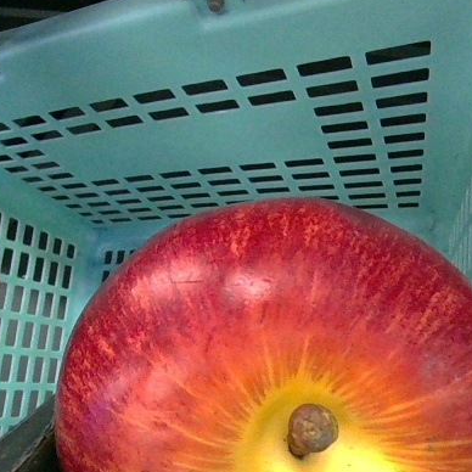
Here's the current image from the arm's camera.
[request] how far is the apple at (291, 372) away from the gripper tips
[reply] 3.6 centimetres.
